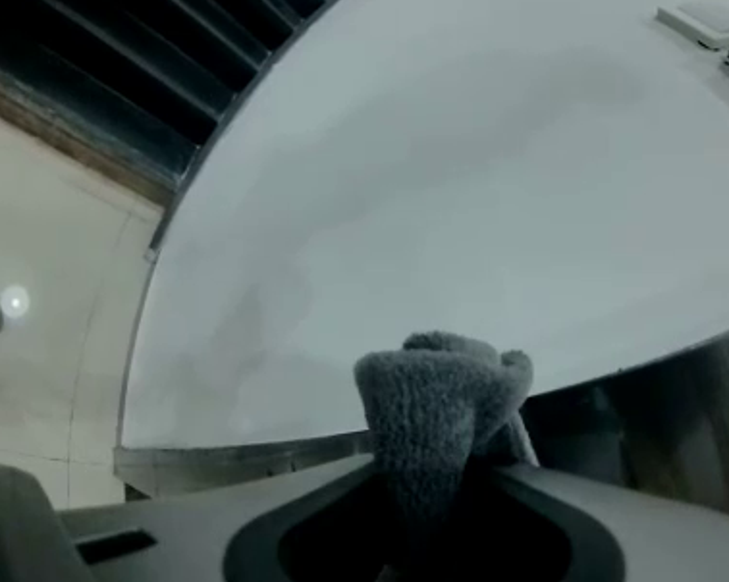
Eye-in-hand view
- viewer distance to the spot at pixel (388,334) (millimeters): 193
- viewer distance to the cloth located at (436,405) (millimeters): 77
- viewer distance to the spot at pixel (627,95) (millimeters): 135
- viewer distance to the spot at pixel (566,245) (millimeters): 136
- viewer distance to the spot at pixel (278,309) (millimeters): 290
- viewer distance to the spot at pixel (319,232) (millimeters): 291
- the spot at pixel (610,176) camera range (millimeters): 130
